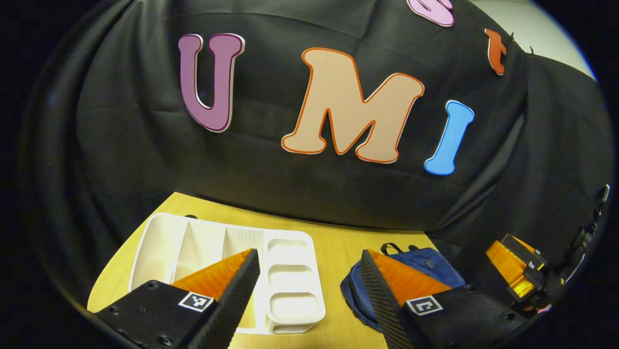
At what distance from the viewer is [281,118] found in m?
0.462

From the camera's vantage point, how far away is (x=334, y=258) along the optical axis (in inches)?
21.61

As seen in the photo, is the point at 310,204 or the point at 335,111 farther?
the point at 310,204

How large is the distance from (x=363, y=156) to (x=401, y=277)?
0.446 meters

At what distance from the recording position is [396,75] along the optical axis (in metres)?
0.389

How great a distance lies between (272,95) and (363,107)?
21.3cm

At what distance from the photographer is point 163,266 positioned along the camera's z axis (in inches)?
12.50

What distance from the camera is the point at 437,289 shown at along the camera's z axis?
73 millimetres

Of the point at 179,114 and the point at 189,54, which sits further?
the point at 179,114

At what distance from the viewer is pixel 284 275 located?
0.291 meters

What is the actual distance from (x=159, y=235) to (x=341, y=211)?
1.752 ft

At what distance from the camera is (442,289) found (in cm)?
7.2

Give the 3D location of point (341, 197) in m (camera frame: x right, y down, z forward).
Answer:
(0.098, 0.081, 0.608)

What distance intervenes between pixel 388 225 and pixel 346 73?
0.587 m

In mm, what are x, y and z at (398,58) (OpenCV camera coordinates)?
(209, -309, 370)

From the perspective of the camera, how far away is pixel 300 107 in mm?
445

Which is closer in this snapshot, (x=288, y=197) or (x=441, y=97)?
(x=441, y=97)

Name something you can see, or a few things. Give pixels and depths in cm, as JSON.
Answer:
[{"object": "white bookshelf", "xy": [289, 284], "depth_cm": 27.3}, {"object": "yellow table", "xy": [346, 239], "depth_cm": 64.3}, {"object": "dark blue schoolbag", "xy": [422, 258], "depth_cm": 46.9}]
